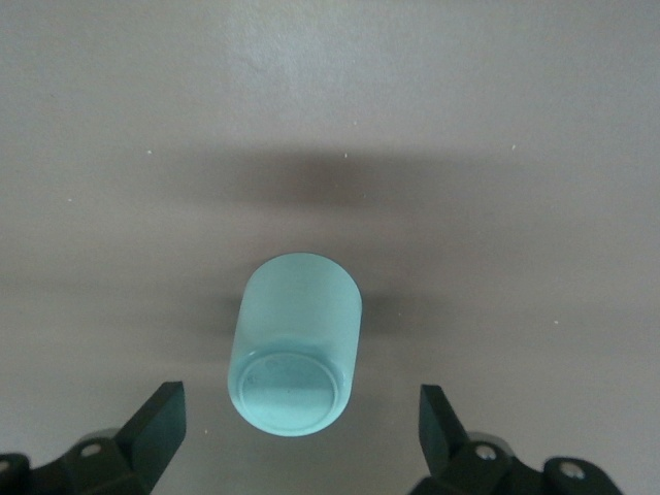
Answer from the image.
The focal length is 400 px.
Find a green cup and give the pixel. x=297, y=356
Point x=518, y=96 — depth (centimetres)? approximately 21.2 centimetres
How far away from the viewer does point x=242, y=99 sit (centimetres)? approximately 21.5 centimetres
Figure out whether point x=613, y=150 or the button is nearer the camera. no button visible
